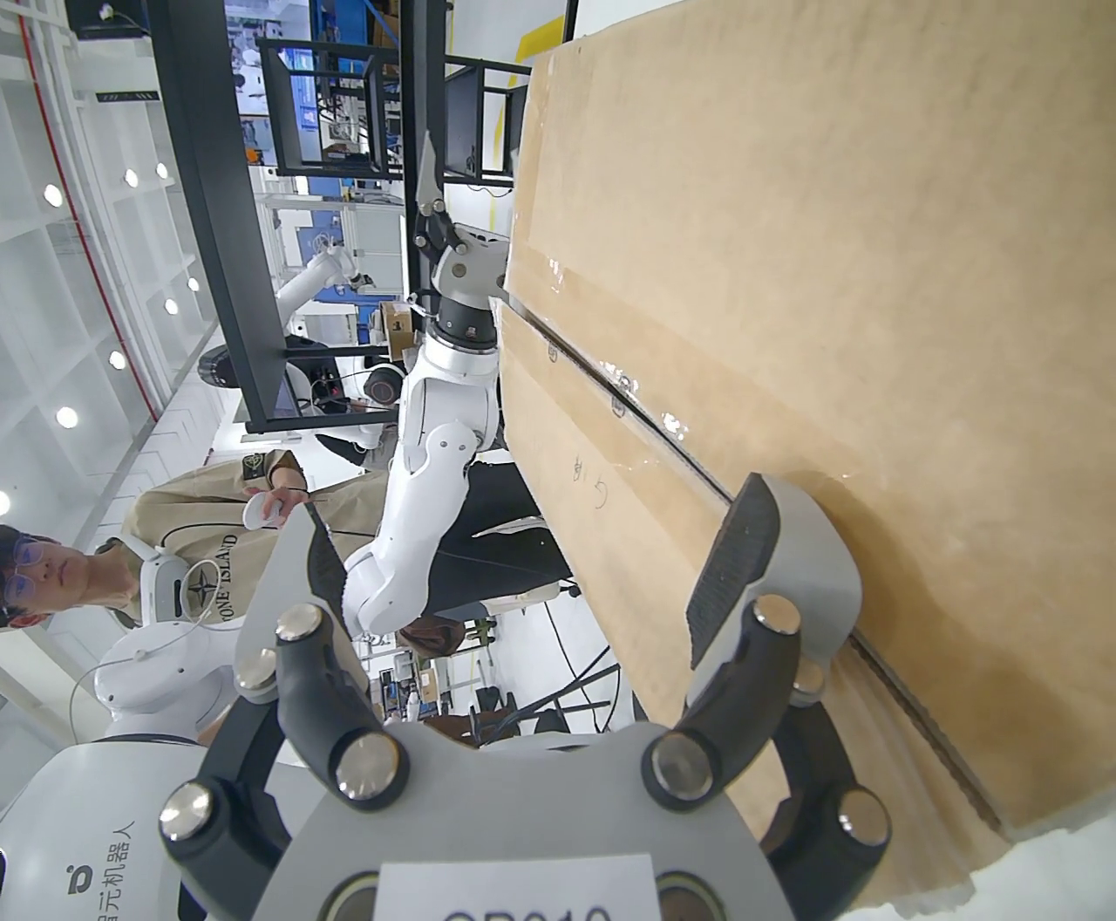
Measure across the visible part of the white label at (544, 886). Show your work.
Actual size ≈ 3.1 cm
Endpoints: (378, 886), (656, 886)
Size in the image = 656 - 378 = 278 px
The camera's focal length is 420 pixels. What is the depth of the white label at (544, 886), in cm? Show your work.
Depth = focal length × actual size / size in the image = 420 × 3.1 / 278 = 4.7 cm
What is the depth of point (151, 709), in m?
0.41
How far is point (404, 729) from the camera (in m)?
0.06
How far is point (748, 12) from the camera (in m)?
0.10
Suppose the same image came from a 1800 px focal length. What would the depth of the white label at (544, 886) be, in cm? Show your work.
Depth = focal length × actual size / size in the image = 1800 × 3.1 / 278 = 20.1 cm
